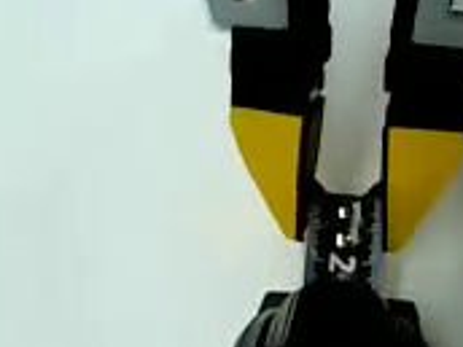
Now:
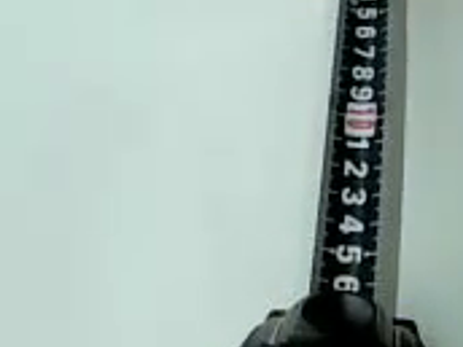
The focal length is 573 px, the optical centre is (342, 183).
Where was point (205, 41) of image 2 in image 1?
[191, 34]
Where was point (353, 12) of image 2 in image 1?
moved
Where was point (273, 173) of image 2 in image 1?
hidden
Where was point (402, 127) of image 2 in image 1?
moved
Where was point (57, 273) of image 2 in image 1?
[56, 273]
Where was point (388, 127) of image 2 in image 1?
moved
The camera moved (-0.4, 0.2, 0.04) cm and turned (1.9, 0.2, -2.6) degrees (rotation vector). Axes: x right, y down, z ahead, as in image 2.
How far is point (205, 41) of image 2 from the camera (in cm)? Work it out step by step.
In image 1: (191, 34)
Lens distortion: too large to triangulate
Depth by eye ≈ 23.4 cm
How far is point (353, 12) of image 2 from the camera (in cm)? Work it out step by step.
In image 1: it moved, so can't triangulate
Depth by eye ≈ 22.9 cm
